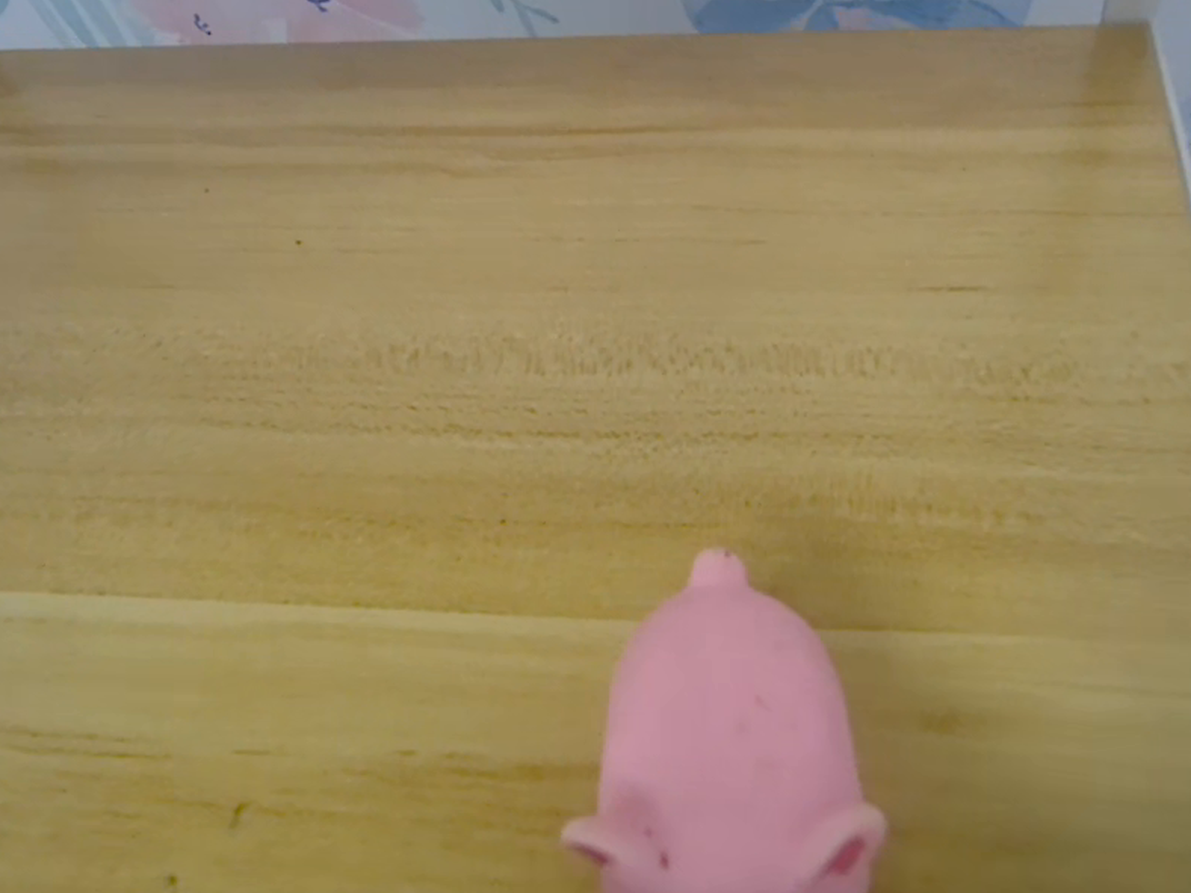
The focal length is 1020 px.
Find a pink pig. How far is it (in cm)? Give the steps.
Location: (736, 834)
Opposite edges: (602, 766), (873, 855)
Span in the image = sqrt((873 - 602)^2 + (855 - 766)^2) = 285 px
True span ≈ 3.1 cm
Distance = focal length * true span / span in the image = 1020 * 3.1 / 285 = 11.1 cm
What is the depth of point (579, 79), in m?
0.222
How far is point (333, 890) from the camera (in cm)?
13.1
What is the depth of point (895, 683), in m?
0.140
